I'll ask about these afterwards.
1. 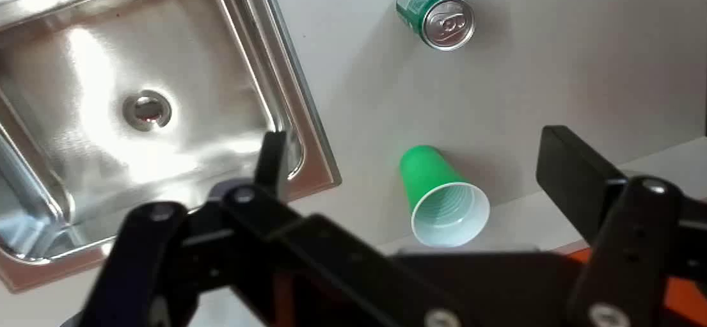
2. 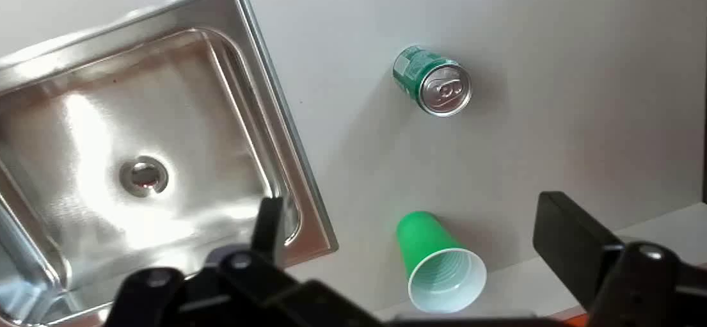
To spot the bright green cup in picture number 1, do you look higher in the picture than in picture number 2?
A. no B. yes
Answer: B.
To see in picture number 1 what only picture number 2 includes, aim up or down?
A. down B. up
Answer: B.
